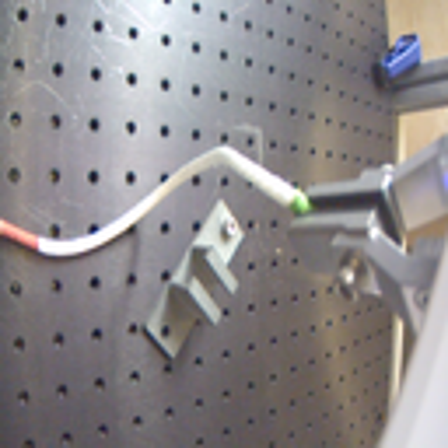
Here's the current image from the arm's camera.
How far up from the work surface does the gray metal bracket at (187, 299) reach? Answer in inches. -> In this pose, the height of the gray metal bracket at (187, 299) is 1.2 inches.
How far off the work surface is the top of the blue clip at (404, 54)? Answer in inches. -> The top of the blue clip at (404, 54) is 1.5 inches above the work surface.
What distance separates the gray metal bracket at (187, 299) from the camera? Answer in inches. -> Looking through the camera, the gray metal bracket at (187, 299) is about 9.4 inches away.
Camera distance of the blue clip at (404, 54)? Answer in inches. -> The camera's distance to the blue clip at (404, 54) comes out to 15.4 inches.
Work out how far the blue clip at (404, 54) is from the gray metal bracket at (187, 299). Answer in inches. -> The Euclidean distance from the blue clip at (404, 54) to the gray metal bracket at (187, 299) measures 13.4 inches.
